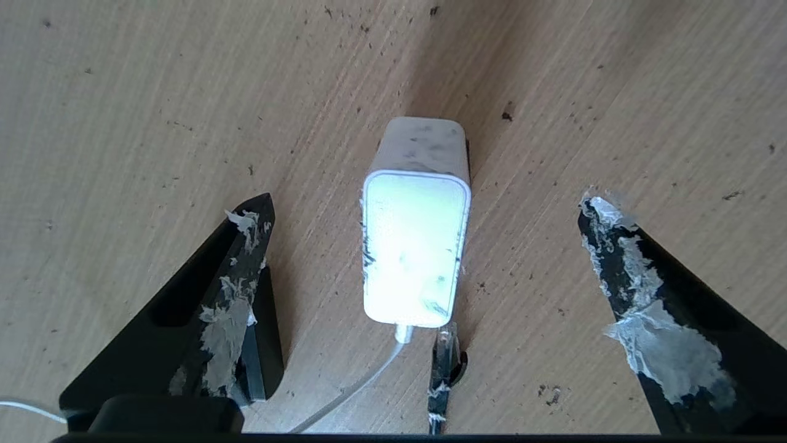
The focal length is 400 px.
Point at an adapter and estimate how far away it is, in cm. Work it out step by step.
Location: (417, 245)
Edge pixels: (362, 217), (466, 227)
Apparent size = sqrt((466 - 362)**2 + (227 - 217)**2) = 104 px
Real size ~ 2.8 cm
Distance from the camera = focal length * real size / apparent size = 400 * 2.8 / 104 = 10.8 cm
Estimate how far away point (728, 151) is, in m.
0.151
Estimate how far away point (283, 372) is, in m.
0.193
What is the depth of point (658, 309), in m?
0.083
